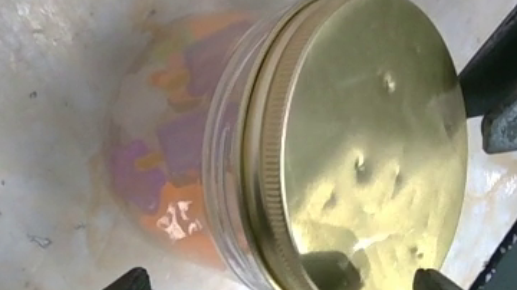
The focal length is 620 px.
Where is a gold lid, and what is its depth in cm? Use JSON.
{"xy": [355, 122], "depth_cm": 14.5}
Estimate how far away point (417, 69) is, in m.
0.160
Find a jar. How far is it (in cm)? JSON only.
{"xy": [287, 132], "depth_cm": 13.1}
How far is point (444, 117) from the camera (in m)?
0.171
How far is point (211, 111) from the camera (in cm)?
14.4
